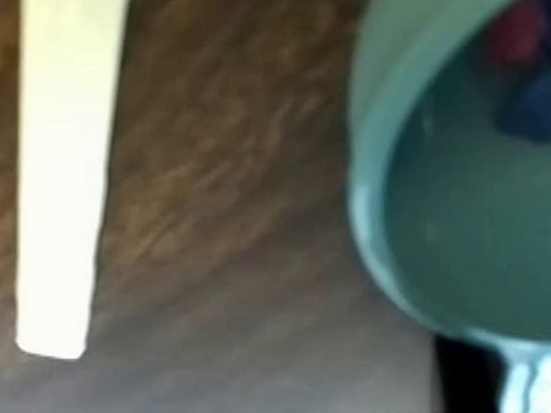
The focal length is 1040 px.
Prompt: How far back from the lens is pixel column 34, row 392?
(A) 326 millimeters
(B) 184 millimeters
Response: (B) 184 millimeters

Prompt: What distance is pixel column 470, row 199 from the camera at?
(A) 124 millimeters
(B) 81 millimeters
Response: (A) 124 millimeters

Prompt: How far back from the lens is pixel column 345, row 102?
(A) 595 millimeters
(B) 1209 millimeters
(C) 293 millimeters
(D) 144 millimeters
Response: (D) 144 millimeters

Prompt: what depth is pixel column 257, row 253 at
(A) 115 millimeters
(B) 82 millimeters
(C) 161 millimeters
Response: (C) 161 millimeters

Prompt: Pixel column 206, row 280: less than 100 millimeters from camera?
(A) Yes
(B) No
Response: (B) No

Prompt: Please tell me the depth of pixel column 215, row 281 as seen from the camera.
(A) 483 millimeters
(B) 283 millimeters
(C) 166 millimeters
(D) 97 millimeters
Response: (C) 166 millimeters

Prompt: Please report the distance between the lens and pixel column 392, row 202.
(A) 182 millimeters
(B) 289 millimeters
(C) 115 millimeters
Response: (C) 115 millimeters

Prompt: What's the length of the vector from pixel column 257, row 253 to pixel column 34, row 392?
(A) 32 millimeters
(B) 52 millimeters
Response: (B) 52 millimeters

